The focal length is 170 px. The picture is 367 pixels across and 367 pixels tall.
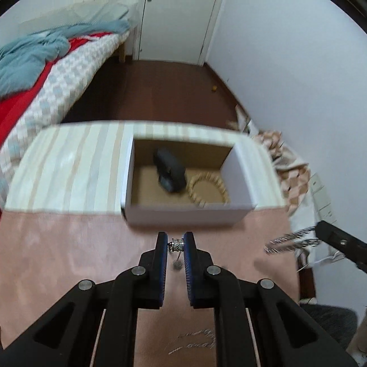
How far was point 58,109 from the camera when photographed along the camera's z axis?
0.380 meters

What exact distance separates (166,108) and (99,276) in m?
1.187

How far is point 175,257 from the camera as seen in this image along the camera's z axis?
232 mm

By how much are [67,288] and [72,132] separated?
12.44 inches

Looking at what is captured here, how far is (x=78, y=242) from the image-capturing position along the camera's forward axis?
8.23 inches

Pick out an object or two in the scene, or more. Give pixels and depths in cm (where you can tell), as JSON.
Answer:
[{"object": "small silver bead", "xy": [177, 245], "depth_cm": 12.5}, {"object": "gold beaded bracelet", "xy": [208, 189]}, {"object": "blurred silver chain", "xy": [291, 241]}, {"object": "striped cloth", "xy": [74, 164], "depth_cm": 27.7}, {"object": "pink cloth", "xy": [60, 254], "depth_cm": 19.1}, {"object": "open white box", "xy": [187, 218], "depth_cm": 23.1}]

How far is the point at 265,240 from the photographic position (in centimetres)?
27.7

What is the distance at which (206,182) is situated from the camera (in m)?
0.316

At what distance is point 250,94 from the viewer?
1.174 m

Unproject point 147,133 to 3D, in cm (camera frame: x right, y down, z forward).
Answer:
(-7.6, -10.8, 35.5)

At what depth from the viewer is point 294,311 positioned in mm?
41

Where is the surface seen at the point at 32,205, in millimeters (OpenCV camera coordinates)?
(-261, 36, 214)

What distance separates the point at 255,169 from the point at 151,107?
1.022 metres

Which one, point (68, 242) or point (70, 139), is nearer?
point (68, 242)

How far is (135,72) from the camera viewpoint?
1.490m

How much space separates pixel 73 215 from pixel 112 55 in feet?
7.425

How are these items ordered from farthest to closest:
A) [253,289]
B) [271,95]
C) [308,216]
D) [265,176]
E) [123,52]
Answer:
[123,52], [271,95], [308,216], [265,176], [253,289]

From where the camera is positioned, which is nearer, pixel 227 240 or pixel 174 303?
pixel 174 303
